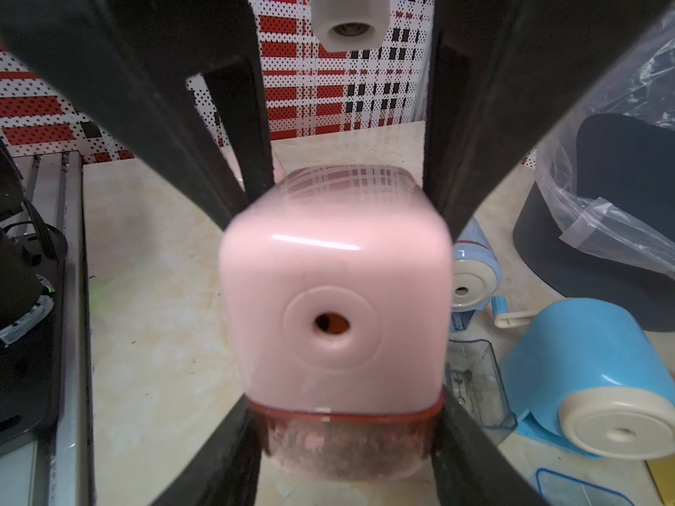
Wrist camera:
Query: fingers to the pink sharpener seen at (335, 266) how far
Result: 63 millimetres
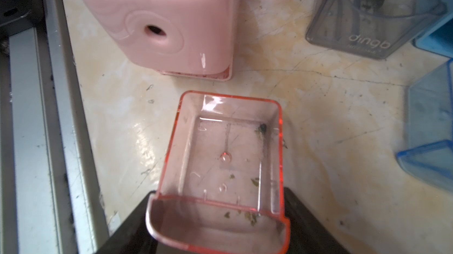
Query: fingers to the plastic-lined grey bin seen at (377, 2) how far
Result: 183 millimetres
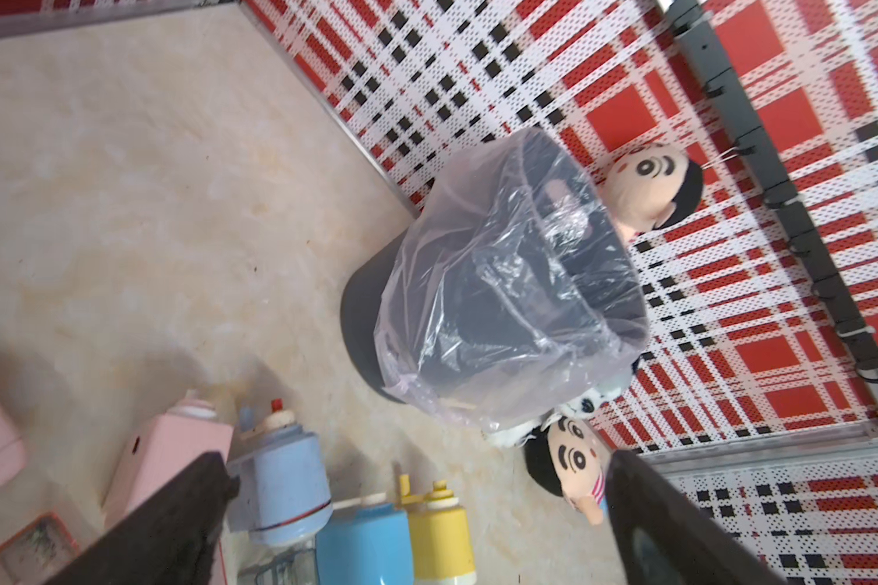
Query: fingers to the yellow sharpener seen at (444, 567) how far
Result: 359 millimetres
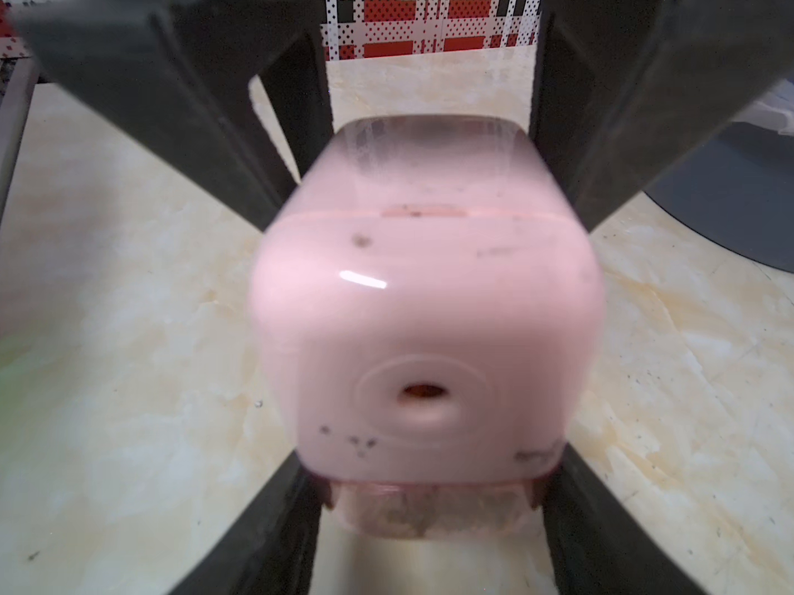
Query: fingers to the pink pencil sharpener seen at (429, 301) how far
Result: 66 millimetres
